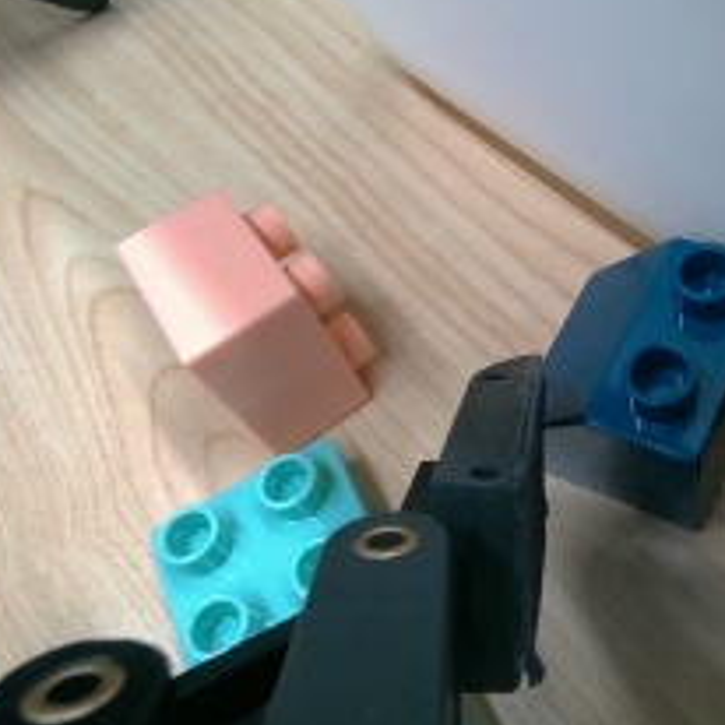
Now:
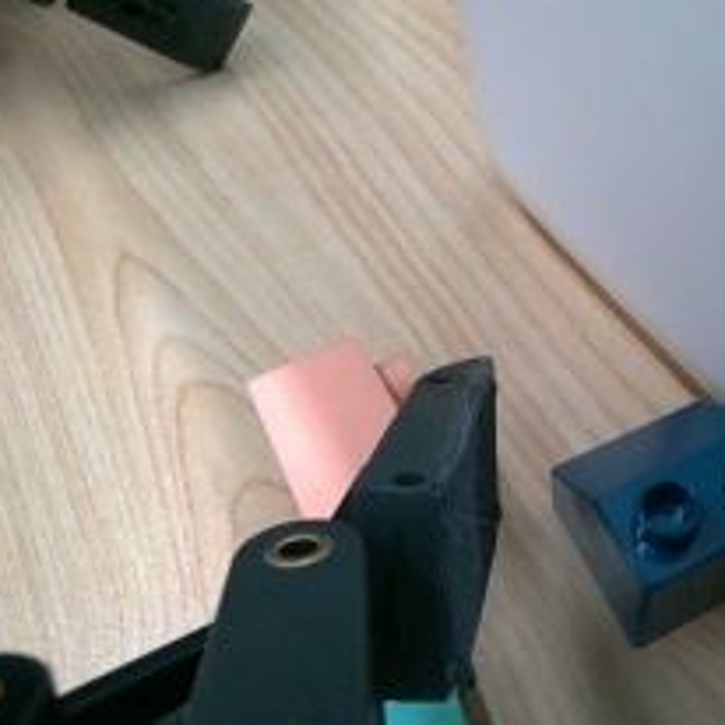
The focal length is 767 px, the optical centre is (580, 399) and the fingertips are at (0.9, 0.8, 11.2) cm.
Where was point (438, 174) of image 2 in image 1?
[325, 63]
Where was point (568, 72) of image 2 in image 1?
out of view
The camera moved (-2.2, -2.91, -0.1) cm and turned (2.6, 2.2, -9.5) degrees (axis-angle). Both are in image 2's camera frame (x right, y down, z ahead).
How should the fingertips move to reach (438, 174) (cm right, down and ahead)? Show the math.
In image 1: (325, 63)
Lens distortion: small
With the camera's turn undone = (325, 63) rotated by (-2.6, -2.2, 9.5) degrees = (353, 61)
Shift in y = 61 - 174 = -113 px
Pixels from centre = 61 - 399 = -338 px
Depth = (focal length * move down - pixels from centre * move ahead) / shift = (767 * (-2.91) - (-338) * (-0.1)) / (-113) = (-2231.97 - 33.8) / (-113) = -2265.77 / (-113) = 20.1 cm
Right of the camera = (x - centre x) * depth / focal length = (438 - 580) * 20.1 / 767 = -3.7 cm
Down from the camera = (y - centre y) * depth / focal length = (174 - 399) * 20.1 / 767 = -5.9 cm
From the fingertips = (right, down, depth) - fingertips = (-3.7, -5.9, 20.1) - (0.9, 0.8, 11.2) = (-4.6, -6.7, 8.9) cm
Between the fingers? no
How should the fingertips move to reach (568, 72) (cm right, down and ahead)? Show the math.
In image 1: out of view, so can't triangulate
Estimated depth: about 12.9 cm
Right of the camera = (x - centre x) * depth / focal length = (568 - 580) * 12.9 / 767 = -0.2 cm
Down from the camera = (y - centre y) * depth / focal length = (72 - 399) * 12.9 / 767 = -5.5 cm
From the fingertips = (right, down, depth) - fingertips = (-0.2, -5.5, 12.9) - (0.9, 0.8, 11.2) = (-1.1, -6.3, 1.7) cm
Between the fingers? no
